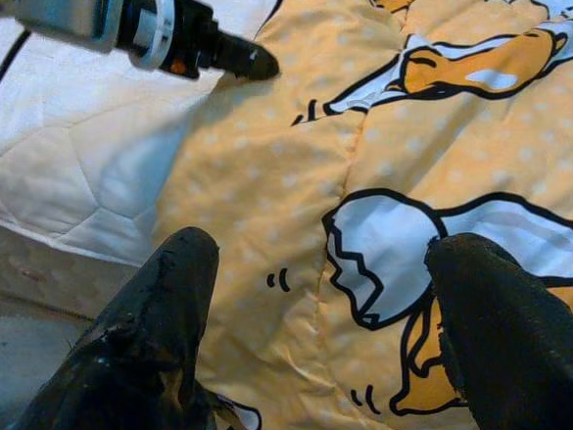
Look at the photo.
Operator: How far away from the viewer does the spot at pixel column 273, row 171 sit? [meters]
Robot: Approx. 0.305 meters.
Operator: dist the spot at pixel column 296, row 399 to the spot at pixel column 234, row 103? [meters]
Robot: Approx. 0.265 meters.
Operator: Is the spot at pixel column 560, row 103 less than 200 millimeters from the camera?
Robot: Nope.
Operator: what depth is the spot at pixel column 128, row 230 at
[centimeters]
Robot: Approx. 38.5 centimeters.
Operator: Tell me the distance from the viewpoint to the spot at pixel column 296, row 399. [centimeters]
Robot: Approx. 34.6 centimeters.
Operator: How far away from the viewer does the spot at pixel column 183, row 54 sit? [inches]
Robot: Approx. 11.8 inches.
